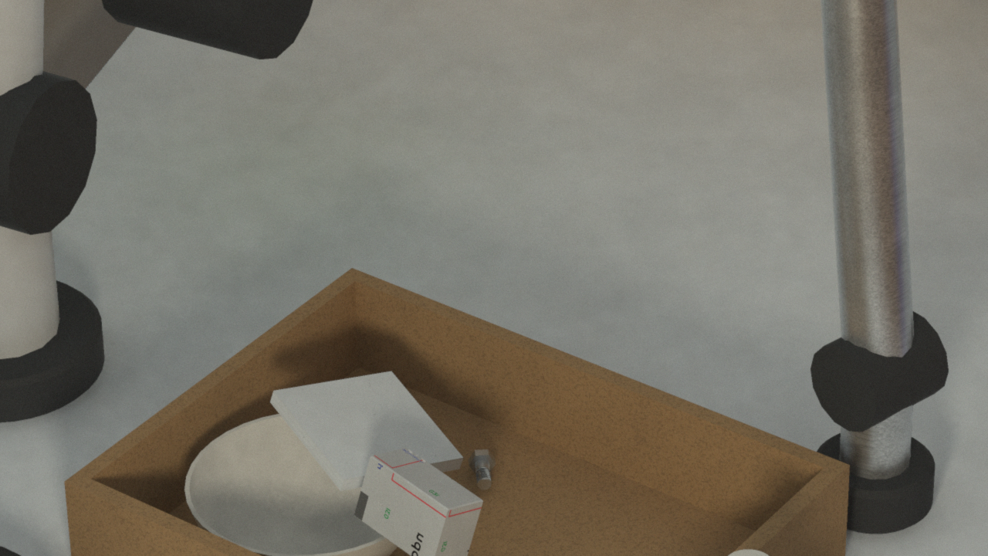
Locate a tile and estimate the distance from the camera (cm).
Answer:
[362, 425], 246.5 cm

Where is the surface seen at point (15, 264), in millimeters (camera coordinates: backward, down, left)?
(-2572, -9, 323)

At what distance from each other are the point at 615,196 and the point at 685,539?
0.424m

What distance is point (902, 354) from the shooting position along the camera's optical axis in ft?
7.993

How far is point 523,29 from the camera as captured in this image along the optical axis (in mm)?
3047

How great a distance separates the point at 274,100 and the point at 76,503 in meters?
0.609

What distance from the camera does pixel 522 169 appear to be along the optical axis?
2871mm

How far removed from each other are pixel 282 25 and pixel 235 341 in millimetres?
229

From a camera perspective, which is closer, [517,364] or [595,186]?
[517,364]

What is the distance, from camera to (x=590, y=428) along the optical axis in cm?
254.0

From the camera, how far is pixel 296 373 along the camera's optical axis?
2588 millimetres

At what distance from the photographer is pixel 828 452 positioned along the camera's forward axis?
2508mm

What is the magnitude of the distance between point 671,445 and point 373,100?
0.562 m

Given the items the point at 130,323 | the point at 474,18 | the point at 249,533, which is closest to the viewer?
the point at 249,533

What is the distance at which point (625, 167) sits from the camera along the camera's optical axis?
287.2cm

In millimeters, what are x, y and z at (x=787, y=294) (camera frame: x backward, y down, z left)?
(-2726, 12, -210)

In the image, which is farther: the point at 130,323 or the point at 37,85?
the point at 130,323

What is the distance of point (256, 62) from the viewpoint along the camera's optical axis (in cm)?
300.8
